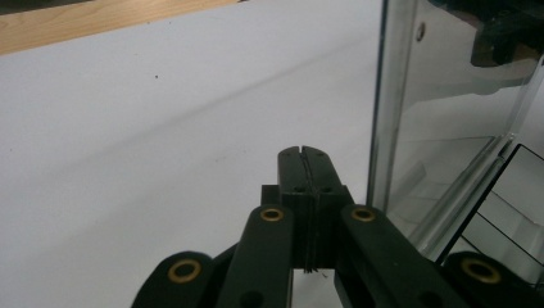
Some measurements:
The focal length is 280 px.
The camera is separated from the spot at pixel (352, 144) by 22.6 cm.
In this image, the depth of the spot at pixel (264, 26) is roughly 30.5 cm.
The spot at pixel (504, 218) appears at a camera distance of 20.7 cm.
